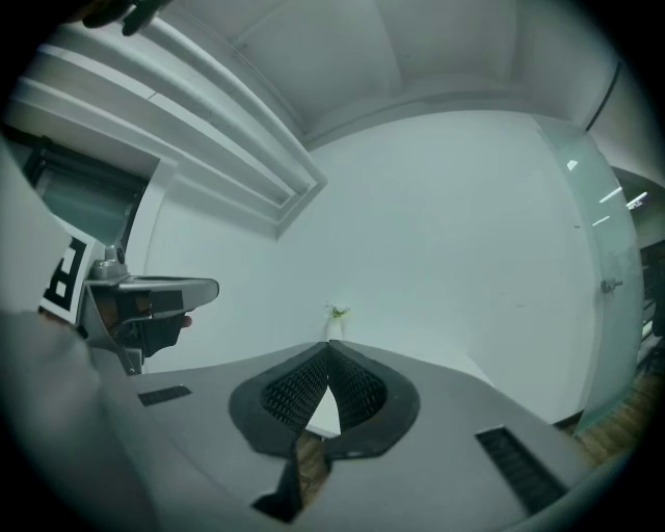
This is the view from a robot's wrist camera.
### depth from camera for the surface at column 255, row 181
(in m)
1.155 m

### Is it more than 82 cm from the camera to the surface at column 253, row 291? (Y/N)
Y

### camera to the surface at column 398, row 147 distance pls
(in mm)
1001 mm

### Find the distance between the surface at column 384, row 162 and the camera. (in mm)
1029 mm

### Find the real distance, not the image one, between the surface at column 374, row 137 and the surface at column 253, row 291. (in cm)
161.1 cm

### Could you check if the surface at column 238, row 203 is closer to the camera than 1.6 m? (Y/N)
Y

